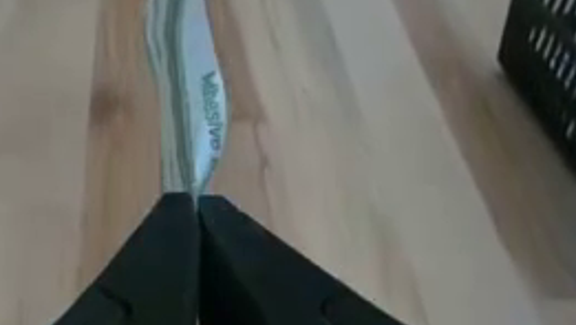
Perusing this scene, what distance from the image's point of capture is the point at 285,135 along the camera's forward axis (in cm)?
34.1

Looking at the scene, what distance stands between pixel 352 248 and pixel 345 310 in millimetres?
232

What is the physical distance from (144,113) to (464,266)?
0.148 m

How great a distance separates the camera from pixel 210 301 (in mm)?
90

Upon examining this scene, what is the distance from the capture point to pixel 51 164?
28.7 centimetres

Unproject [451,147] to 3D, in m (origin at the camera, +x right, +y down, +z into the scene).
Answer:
(0.075, -0.008, 0.369)

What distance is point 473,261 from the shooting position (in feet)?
1.048

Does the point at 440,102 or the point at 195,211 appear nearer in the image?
the point at 195,211

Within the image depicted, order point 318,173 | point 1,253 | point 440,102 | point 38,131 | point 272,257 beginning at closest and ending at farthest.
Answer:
point 272,257
point 1,253
point 38,131
point 318,173
point 440,102

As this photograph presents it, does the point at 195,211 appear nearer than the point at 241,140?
Yes

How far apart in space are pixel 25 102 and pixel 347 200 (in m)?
0.148

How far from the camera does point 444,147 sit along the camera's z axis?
14.45 inches

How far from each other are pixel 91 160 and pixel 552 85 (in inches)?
8.87

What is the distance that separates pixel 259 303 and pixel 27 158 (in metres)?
0.237

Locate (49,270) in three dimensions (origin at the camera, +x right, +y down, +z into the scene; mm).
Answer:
(-86, 40, 253)

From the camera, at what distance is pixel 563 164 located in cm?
38.2

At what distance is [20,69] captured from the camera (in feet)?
1.053

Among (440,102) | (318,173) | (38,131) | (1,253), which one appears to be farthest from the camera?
(440,102)

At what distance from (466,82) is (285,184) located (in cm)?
14.2

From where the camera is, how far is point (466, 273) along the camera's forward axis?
31.3 centimetres

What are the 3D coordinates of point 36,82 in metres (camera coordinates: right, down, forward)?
(-0.117, -0.036, 0.318)

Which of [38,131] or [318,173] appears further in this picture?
[318,173]

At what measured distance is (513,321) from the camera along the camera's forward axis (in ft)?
0.993
